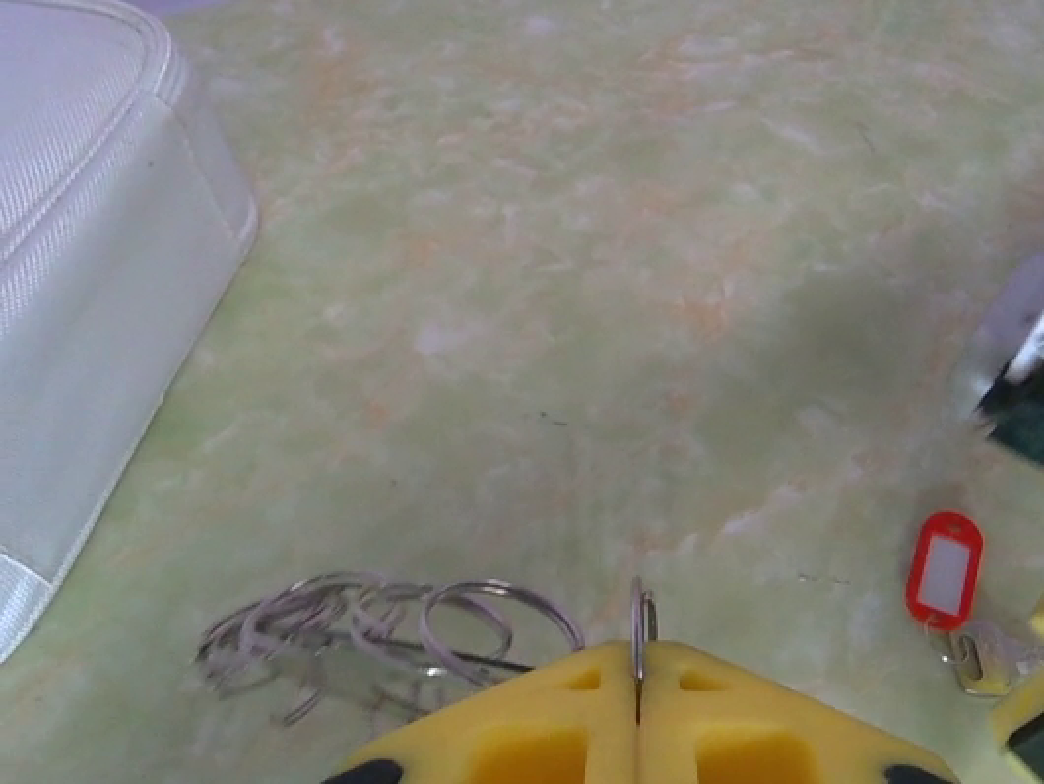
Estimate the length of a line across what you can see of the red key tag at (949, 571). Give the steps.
Real size ~ 2.2 cm
Edges: (913, 564), (975, 577)
Size in pixels = sqrt((975 - 913)**2 + (577 - 564)**2) = 63 px
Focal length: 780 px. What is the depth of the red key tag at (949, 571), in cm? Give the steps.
Depth = focal length * real size / size in pixels = 780 * 2.2 / 63 = 27.2 cm
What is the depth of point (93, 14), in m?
0.295
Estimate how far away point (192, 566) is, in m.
0.269
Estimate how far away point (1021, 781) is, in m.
0.244
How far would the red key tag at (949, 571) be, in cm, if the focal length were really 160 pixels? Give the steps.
Depth = focal length * real size / size in pixels = 160 * 2.2 / 63 = 5.6 cm
